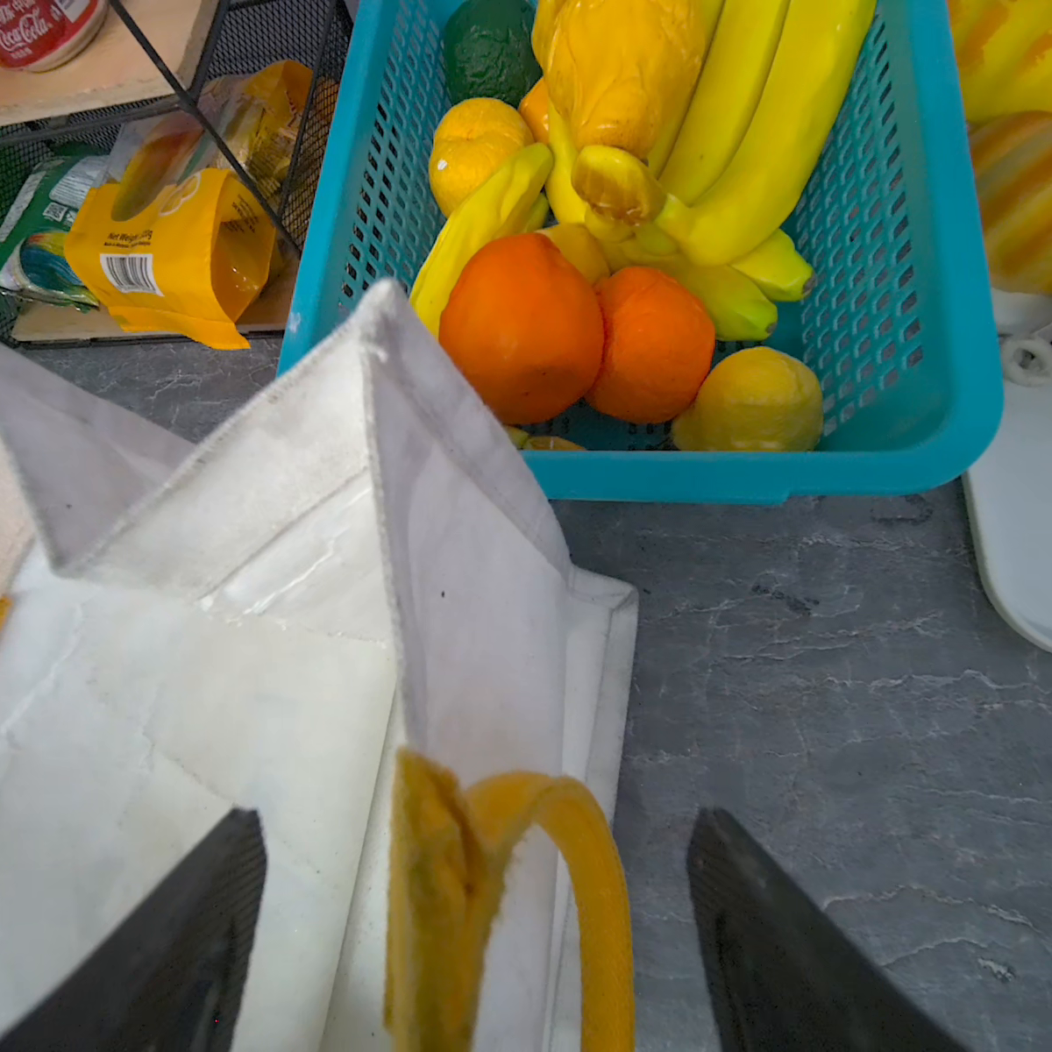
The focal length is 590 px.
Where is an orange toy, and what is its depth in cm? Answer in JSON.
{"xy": [520, 319], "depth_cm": 24.3}
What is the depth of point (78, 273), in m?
0.374
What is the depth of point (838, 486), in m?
0.190
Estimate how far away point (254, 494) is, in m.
0.118
